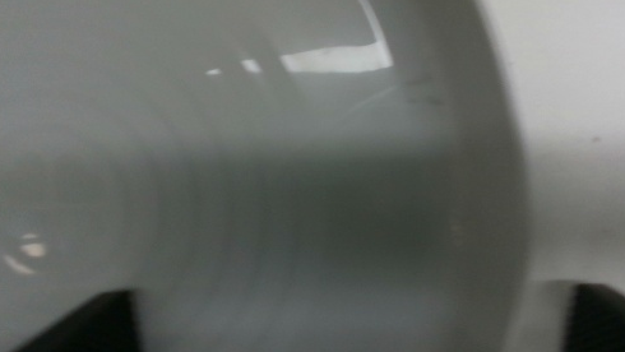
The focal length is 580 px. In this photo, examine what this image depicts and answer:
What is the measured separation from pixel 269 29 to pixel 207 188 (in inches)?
1.36

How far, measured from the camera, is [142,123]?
0.120 meters

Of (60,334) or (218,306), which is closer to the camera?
(60,334)

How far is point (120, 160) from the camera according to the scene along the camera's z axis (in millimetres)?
121

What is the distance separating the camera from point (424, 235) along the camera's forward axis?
11.6cm

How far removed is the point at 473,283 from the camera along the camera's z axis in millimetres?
116

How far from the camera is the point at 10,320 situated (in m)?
0.125

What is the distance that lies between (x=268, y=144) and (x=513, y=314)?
0.061 metres

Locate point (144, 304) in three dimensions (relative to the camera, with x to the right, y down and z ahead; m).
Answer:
(-0.035, 0.027, 0.122)

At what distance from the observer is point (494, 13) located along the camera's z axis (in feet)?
0.367

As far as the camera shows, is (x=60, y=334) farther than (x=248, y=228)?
No

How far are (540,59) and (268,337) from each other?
0.079 m

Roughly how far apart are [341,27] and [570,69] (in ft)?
0.150

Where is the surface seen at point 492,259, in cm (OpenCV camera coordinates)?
(3.6, 1.7, 11.6)

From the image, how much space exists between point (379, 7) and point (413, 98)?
0.062ft

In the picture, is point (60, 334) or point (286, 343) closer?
point (60, 334)

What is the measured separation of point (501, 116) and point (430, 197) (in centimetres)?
2.1

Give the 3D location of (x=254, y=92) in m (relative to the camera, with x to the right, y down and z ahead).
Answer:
(-0.012, -0.017, 0.117)

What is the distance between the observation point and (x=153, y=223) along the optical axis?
121 millimetres

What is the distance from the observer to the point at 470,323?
0.383ft

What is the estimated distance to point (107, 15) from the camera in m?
0.118
